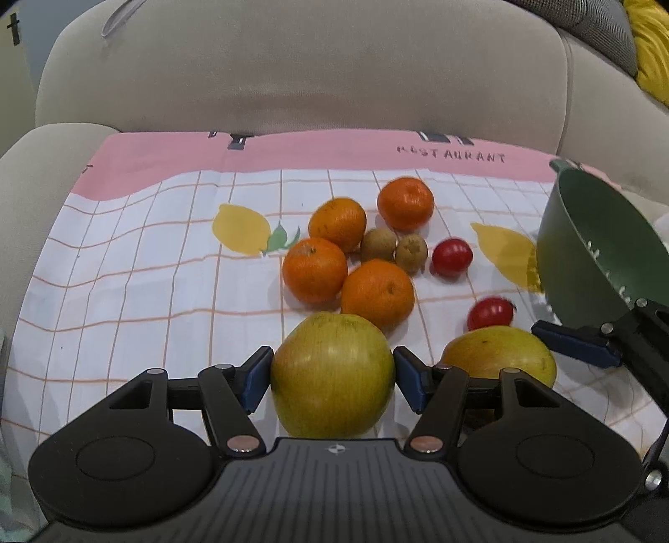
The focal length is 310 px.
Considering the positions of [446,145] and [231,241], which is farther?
[446,145]

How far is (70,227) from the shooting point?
0.828 ft

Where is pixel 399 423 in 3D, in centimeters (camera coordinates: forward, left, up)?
(16.9, -3.8, -8.6)

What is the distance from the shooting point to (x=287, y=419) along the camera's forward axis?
0.115m

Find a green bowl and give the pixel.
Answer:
[594, 255]

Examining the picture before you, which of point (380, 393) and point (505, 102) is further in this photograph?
point (505, 102)

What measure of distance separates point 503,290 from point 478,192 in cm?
13.9

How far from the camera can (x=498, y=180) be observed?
0.342 m

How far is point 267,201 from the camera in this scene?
28.0 cm

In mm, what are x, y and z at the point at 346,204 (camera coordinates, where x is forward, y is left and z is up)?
(228, -7, 56)

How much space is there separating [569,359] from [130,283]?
1.214 feet

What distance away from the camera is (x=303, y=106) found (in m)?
0.383

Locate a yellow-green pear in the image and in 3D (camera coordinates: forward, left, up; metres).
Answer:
(333, 376), at (0.111, 0.001, -0.036)

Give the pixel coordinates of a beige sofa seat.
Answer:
(293, 71)

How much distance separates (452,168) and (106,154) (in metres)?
0.460

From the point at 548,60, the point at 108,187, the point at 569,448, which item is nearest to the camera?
the point at 569,448

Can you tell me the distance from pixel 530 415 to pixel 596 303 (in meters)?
0.159

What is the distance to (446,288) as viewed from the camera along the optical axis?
0.758 ft

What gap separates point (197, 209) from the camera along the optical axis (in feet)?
0.880

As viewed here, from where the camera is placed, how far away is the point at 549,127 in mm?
417
